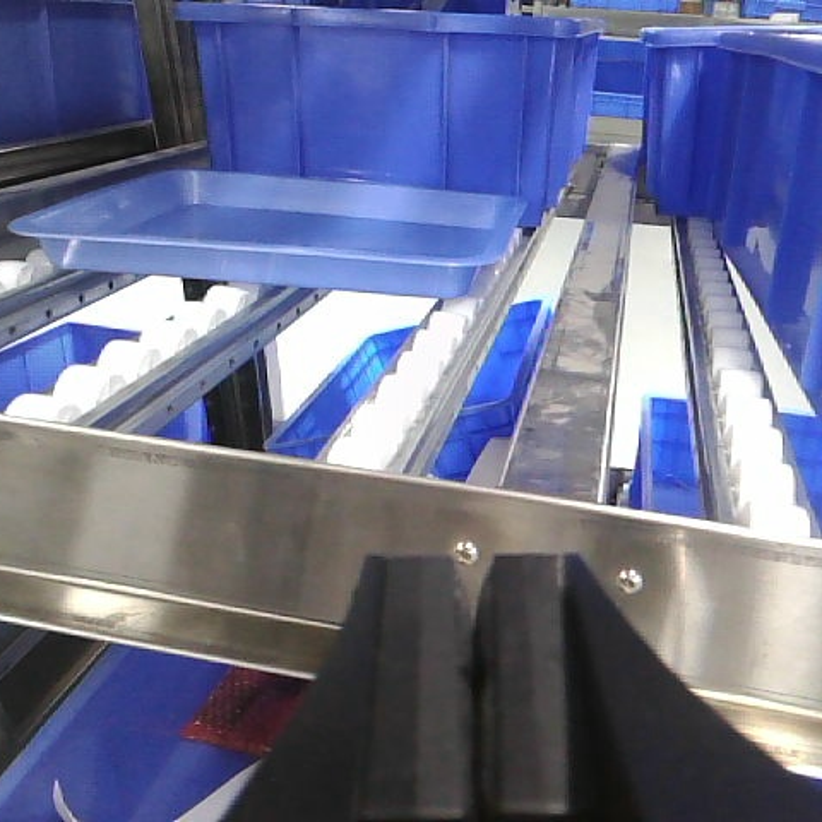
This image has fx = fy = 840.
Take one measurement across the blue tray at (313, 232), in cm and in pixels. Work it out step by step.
Actual size ≈ 30.6 cm
Edges: (41, 212), (505, 247)
Size in pixels = √((505 − 41)² + (247 − 212)²) = 465 px
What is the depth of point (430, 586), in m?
0.100
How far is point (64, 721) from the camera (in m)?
0.661
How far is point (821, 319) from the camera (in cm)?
39.9
